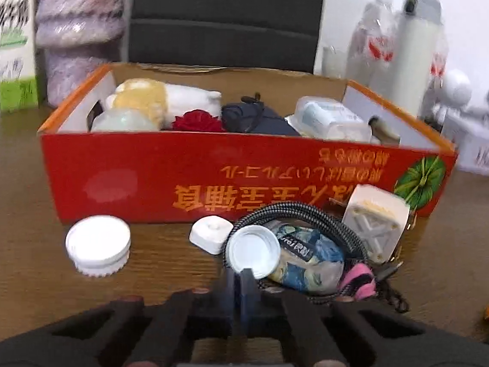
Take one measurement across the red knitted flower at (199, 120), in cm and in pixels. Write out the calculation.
Actual size ≈ 4.5 cm
Edge pixels: (175, 119), (221, 121)
Size in the image = √((221 − 175)² + (121 − 119)²) = 46 px
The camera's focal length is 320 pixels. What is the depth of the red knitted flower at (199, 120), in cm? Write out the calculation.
Distance from the camera = focal length × actual size / size in the image = 320 × 4.5 / 46 = 31.3 cm
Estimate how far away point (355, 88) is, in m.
0.39
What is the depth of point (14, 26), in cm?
32.7
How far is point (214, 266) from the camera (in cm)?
19.1
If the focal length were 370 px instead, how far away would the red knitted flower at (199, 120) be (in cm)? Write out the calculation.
Distance from the camera = focal length × actual size / size in the image = 370 × 4.5 / 46 = 36.2 cm
